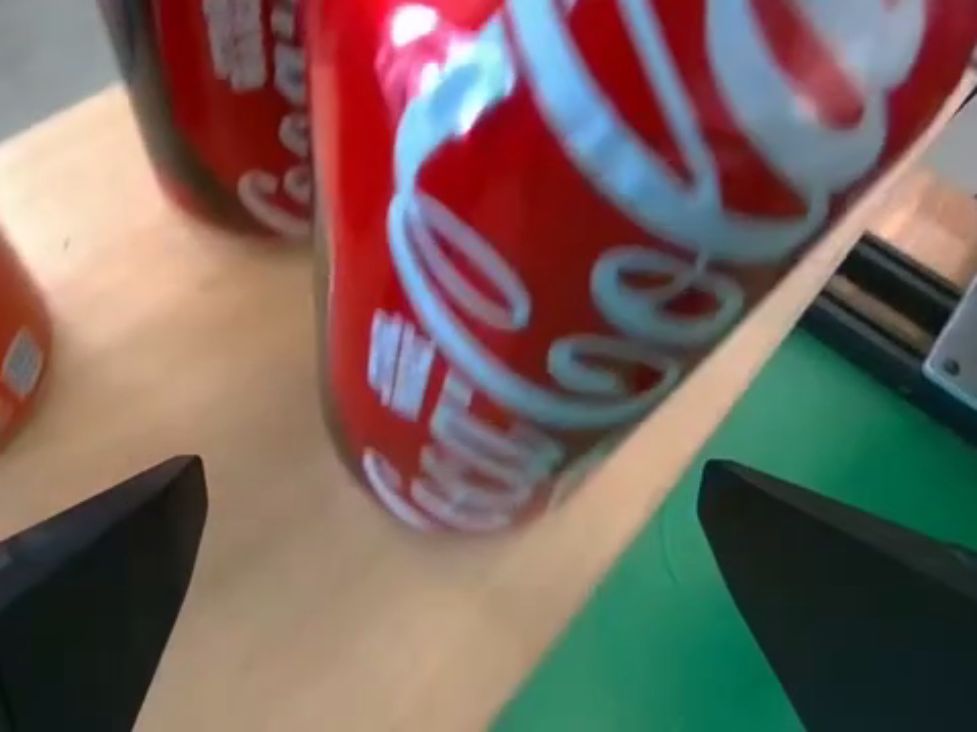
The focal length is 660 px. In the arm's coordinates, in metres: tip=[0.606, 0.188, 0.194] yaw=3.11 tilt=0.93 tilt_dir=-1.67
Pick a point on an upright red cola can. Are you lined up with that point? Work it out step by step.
Upright red cola can: at (594, 243)
Where the gripper would land, going straight down: (456, 486)
Gap right in the picture ≈ 0.005 m
Gap up in the picture ≈ 0.003 m
Picture right, in the arm's axes = (cos(yaw), sin(yaw)) = (cos(3.11), sin(3.11)) = (-1.000, 0.032)
Picture up, in the arm's axes = (-sin(yaw), cos(yaw)) = (-0.032, -1.000)
Move = gap right * picture right + gap up * picture up = 0.005 * (-1.000, 0.032) + 0.003 * (-0.032, -1.000) = (-0.005, -0.003) m
New position = tip + move = (0.606, 0.188) + (-0.005, -0.003) = (0.601, 0.185) m
Distance to move = sqrt((-0.005)^2 + (-0.003)^2) = 0.006 m
Lined up (within 0.02 m)? 0.006 < 0.02, so yes
